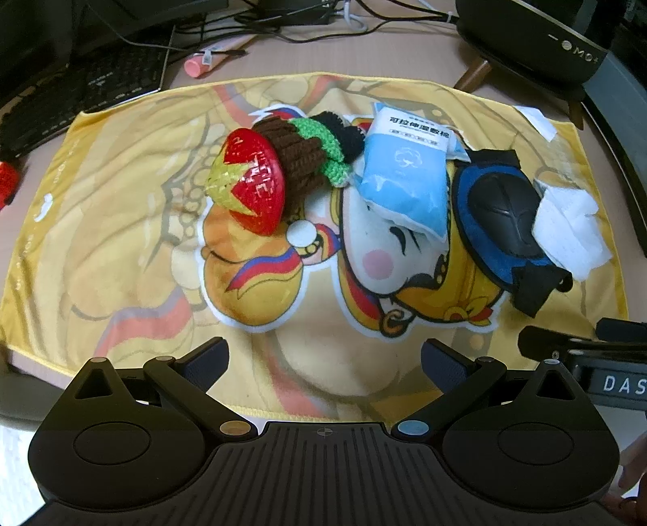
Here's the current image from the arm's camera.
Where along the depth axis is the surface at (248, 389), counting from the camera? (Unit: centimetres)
about 17.9 centimetres
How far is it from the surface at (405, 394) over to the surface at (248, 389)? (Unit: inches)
about 4.0 inches
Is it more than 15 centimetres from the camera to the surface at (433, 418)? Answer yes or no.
no
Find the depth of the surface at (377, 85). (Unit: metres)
about 0.287 metres
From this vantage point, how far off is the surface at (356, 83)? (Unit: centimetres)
about 28.8 centimetres
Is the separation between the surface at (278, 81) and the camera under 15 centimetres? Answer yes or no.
no
